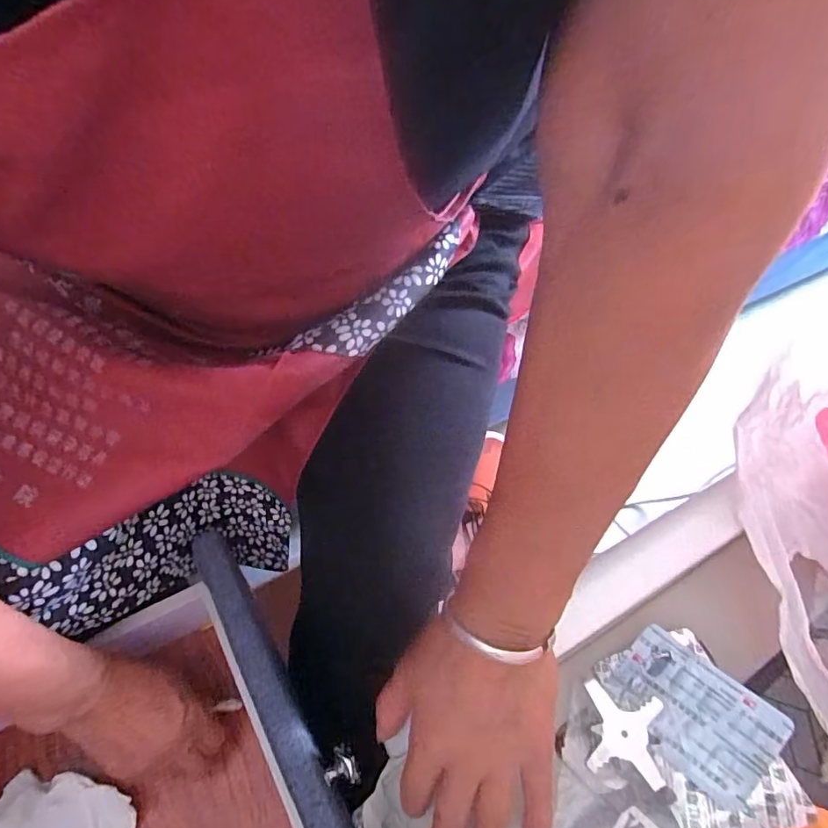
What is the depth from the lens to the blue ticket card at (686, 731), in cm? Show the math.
Opposite edges: (611, 656), (767, 773)
Physical size across the line of sight ≈ 11.3 cm
Size in the image = √((767 − 611)² + (773 − 656)²) = 195 px
Focal length ≈ 520 px
Distance from the camera = focal length × physical size / size in the image = 520 × 11.3 / 195 = 30.1 cm
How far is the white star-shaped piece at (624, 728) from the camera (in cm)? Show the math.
Opposite edges: (586, 682), (663, 788)
Physical size across the line of sight ≈ 7.7 cm
Size in the image = √((663 − 586)² + (788 − 682)²) = 131 px
Distance from the camera = focal length × physical size / size in the image = 520 × 7.7 / 131 = 30.6 cm
